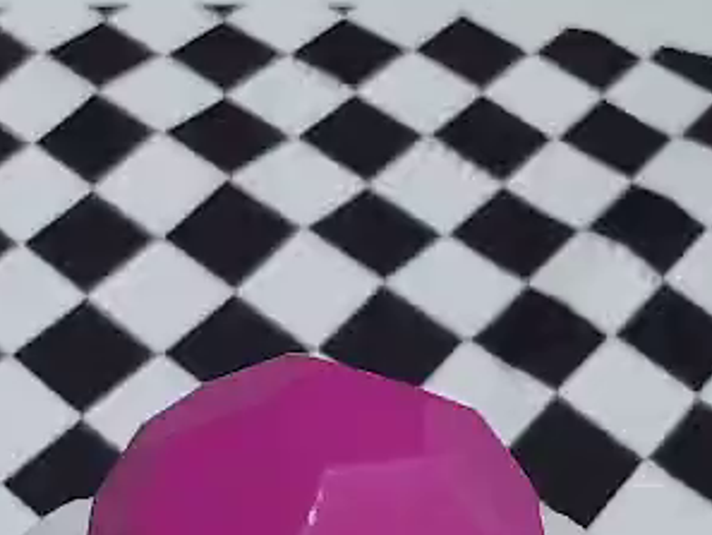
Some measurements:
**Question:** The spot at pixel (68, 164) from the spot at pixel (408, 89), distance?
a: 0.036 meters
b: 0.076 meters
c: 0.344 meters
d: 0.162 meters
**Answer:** b

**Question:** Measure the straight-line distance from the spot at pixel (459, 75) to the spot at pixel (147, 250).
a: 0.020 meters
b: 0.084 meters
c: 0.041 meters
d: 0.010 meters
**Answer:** b

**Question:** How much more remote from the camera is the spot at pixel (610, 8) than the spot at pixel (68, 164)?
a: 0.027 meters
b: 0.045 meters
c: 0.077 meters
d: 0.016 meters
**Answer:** b

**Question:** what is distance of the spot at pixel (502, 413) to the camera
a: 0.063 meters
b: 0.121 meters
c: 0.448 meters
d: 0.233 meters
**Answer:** d

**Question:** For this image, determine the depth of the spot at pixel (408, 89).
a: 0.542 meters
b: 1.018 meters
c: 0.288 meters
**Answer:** c

